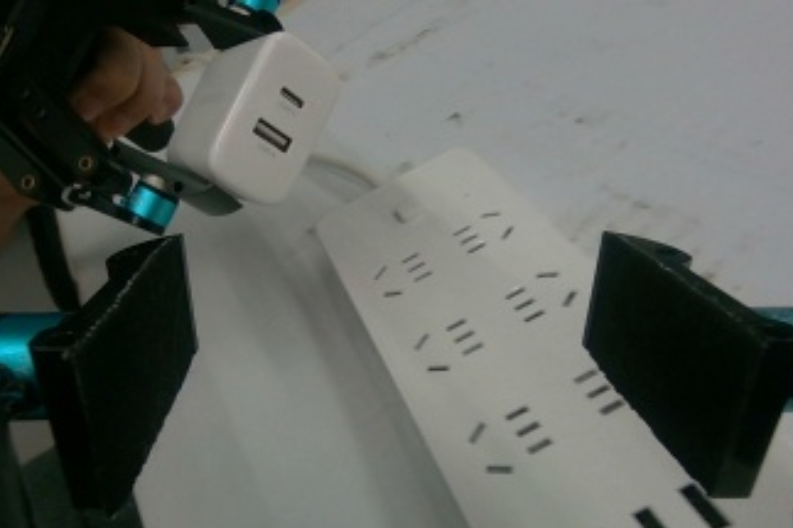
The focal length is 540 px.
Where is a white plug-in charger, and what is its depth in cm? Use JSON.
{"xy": [259, 104], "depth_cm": 15.2}
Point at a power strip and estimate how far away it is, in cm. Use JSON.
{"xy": [465, 278], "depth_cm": 21.4}
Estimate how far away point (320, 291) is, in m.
0.279
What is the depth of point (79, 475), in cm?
7.4
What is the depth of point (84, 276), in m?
0.365
